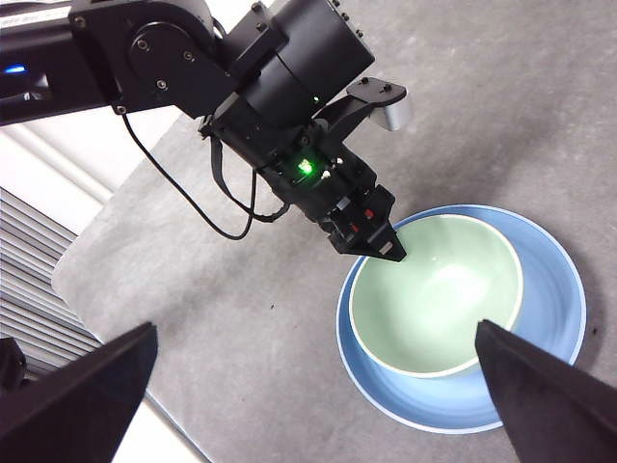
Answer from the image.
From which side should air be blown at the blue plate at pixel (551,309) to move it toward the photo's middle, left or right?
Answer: right
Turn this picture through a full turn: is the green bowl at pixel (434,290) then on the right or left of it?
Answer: right
